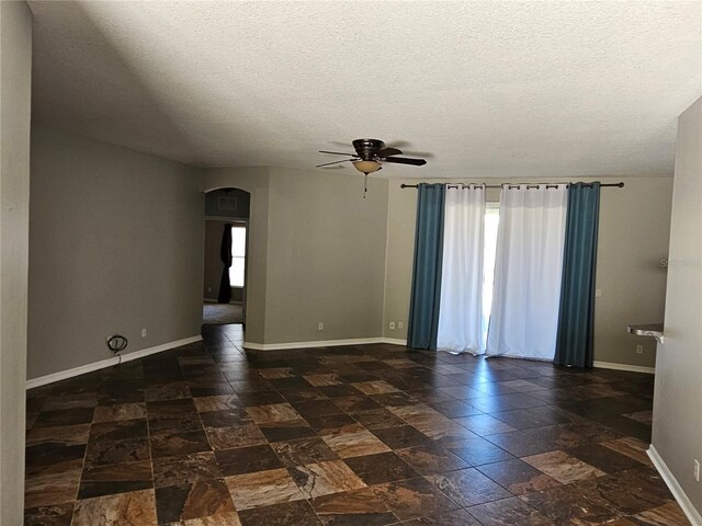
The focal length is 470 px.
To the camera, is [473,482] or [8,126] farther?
[473,482]

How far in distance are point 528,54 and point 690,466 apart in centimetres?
249

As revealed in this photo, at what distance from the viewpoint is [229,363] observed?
5.70 m

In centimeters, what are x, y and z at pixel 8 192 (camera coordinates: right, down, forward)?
(-136, -28, 187)

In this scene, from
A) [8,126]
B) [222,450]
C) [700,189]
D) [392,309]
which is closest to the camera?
[8,126]

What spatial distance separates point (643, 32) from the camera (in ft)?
7.00

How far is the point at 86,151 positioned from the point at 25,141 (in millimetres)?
3257

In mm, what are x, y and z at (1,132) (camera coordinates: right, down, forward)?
(-1326, -498, 1790)

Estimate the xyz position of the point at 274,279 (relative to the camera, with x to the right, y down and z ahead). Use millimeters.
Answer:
(-1039, 232, 6426)

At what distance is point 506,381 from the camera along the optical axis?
212 inches

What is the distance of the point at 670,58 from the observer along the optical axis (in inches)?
94.5

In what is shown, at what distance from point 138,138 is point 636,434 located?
5.40 m

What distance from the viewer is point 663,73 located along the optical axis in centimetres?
260

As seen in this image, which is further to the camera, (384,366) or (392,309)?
(392,309)

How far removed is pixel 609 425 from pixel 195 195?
18.6ft

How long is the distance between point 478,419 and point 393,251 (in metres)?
3.43

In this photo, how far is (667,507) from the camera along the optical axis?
2.78 metres

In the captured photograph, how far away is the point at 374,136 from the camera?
4.32 metres

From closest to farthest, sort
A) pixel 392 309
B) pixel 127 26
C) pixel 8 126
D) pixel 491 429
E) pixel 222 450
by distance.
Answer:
pixel 8 126 < pixel 127 26 < pixel 222 450 < pixel 491 429 < pixel 392 309

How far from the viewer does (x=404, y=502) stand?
108 inches

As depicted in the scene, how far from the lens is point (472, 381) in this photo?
533 cm

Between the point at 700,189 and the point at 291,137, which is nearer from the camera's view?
the point at 700,189

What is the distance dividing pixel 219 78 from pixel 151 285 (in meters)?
3.76
